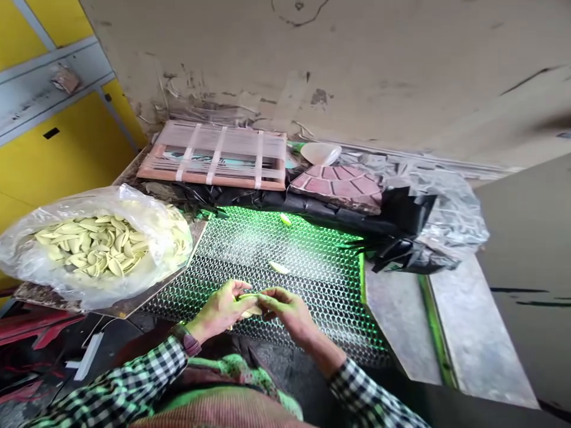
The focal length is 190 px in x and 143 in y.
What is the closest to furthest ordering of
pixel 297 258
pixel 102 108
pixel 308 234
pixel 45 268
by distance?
1. pixel 45 268
2. pixel 297 258
3. pixel 308 234
4. pixel 102 108

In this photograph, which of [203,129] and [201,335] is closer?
[201,335]

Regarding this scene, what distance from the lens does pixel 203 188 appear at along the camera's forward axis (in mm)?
369

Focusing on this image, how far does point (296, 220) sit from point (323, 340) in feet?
1.202

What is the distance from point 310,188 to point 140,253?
399 mm

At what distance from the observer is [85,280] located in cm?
26.2

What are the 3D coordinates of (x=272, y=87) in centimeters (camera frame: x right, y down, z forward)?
(-3.0, -34.6, 40.3)

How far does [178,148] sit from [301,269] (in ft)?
1.645

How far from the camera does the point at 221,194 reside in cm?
37.6

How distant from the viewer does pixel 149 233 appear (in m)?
0.290

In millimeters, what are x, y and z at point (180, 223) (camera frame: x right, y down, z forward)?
(-244, 30, 398)

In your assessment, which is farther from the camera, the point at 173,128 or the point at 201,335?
the point at 173,128

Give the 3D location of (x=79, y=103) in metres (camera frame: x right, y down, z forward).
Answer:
(-0.961, -0.706, 0.687)

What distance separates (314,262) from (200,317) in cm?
33.2

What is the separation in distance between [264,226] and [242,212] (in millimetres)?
88

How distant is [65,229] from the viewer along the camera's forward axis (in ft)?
0.981

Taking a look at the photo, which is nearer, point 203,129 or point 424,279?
point 203,129

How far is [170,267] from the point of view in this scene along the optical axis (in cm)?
35.5

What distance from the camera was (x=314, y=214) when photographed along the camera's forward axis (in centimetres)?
43.5

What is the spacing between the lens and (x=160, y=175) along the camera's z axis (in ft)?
1.033

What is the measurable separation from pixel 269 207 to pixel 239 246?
18.3cm

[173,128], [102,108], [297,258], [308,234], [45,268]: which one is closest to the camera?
[45,268]

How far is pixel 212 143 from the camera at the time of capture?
420 millimetres
